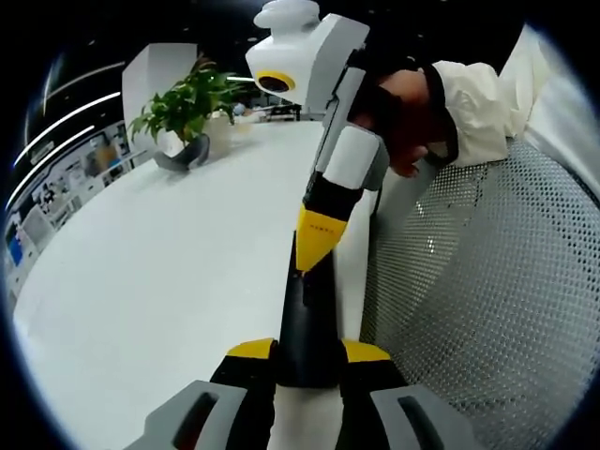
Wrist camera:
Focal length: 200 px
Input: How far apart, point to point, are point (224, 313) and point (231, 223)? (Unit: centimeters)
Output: About 13.0 cm.
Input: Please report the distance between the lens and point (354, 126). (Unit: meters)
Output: About 0.072 m.
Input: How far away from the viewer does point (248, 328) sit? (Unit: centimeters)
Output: About 13.4 cm.
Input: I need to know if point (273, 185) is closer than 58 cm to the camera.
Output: Yep.
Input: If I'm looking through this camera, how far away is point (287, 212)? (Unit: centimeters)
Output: About 25.8 cm.
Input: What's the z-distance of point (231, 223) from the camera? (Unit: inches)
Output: About 9.4 in.
